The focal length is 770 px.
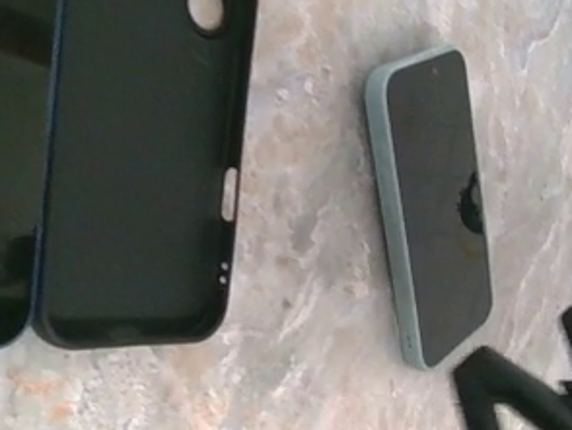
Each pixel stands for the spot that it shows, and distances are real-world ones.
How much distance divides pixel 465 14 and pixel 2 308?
11.29 inches

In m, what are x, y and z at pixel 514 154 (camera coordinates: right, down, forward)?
(0.133, -0.035, 0.445)

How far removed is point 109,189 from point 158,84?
0.040 meters

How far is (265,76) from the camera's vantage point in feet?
0.964

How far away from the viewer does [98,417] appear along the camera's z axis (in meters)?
0.245

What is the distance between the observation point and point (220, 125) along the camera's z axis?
0.274 meters

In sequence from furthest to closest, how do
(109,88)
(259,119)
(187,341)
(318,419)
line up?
(318,419) > (259,119) > (187,341) > (109,88)

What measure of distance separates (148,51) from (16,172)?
0.063 meters

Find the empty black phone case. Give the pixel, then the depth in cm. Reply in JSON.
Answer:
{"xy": [143, 100], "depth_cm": 24.9}

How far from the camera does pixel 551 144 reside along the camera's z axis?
1.580 ft

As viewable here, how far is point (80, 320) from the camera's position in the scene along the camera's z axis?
0.772 ft

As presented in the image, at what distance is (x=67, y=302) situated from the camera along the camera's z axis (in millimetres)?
231

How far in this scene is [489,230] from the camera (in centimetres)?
42.7

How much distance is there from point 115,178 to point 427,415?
0.223m

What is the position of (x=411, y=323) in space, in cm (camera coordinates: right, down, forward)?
(5.9, 5.1, 36.0)

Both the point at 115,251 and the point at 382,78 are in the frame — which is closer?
the point at 115,251

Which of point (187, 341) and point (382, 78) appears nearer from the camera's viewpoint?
point (187, 341)

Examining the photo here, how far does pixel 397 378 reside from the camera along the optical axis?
0.367 metres
